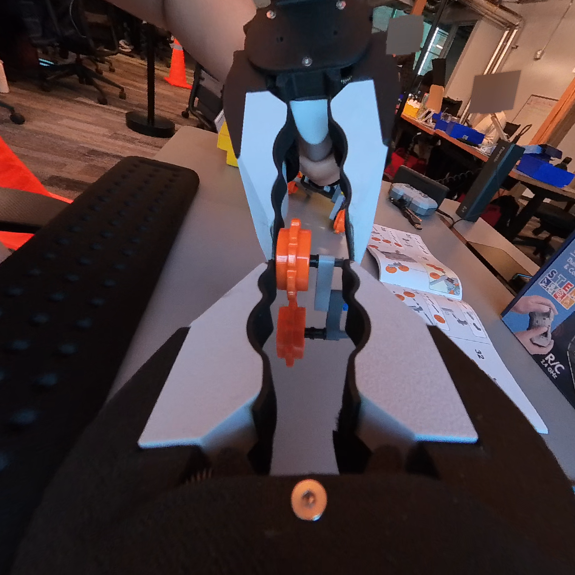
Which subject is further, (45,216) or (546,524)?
(45,216)

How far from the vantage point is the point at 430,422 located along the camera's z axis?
63 millimetres

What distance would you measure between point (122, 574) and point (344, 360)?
0.23 metres

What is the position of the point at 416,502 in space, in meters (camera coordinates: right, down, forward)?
(0.021, 0.035, 0.048)

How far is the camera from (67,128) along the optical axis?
227.6cm

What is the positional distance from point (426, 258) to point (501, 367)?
20.5 centimetres

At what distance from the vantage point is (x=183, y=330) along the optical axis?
0.315 feet

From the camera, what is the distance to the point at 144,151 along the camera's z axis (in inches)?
91.73

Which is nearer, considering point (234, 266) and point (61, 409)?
point (61, 409)

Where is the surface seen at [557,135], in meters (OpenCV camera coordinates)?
(2.586, -1.454, 2.682)

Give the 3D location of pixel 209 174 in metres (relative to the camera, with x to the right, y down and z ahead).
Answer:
(-0.123, -0.185, 0.511)

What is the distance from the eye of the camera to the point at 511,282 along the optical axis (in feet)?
1.61

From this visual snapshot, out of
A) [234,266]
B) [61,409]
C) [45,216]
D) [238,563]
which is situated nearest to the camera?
[238,563]

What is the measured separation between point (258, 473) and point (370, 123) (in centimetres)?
20.6

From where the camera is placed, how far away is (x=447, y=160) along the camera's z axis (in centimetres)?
291.8

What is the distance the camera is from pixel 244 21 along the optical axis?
270 mm

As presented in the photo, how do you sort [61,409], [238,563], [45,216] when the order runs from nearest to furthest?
1. [238,563]
2. [61,409]
3. [45,216]

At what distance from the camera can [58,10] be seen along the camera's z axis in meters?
2.52

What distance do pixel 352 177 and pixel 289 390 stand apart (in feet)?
0.52

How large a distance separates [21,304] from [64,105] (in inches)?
126.39

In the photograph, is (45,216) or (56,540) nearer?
(56,540)

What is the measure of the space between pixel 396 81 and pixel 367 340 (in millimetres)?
148

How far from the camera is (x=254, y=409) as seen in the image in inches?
2.78
